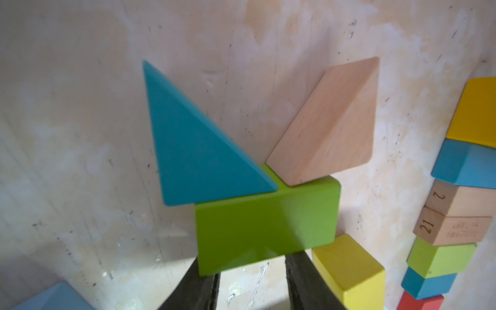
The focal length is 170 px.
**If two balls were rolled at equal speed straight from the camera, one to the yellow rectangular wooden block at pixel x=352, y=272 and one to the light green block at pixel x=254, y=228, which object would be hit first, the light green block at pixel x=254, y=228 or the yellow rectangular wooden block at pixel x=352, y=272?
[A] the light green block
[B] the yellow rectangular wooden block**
A

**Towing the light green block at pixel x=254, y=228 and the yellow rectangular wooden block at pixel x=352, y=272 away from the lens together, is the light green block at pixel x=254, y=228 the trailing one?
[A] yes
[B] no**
A

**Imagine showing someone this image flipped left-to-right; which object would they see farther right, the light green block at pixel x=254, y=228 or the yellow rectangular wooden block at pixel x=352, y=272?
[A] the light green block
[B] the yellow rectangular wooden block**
A

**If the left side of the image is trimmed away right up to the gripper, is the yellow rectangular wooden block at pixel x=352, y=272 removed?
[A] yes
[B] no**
B

